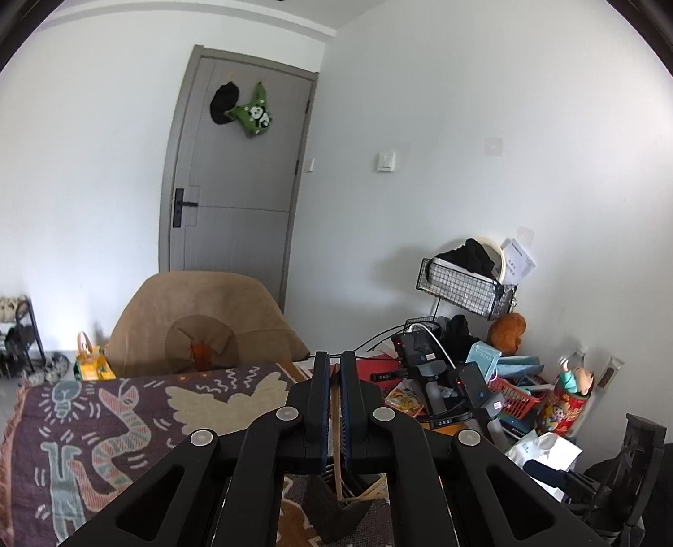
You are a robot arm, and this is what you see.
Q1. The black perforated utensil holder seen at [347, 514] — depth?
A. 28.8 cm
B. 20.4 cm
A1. B

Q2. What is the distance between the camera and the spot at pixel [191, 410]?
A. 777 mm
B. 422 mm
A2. B

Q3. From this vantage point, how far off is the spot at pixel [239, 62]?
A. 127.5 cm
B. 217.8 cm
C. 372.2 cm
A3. A

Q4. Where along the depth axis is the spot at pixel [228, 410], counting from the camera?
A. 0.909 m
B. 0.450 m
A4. B

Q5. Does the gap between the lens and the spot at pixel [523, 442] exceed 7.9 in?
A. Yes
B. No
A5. A

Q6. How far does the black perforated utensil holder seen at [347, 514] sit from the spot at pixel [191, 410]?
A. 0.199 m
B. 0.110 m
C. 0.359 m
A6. C

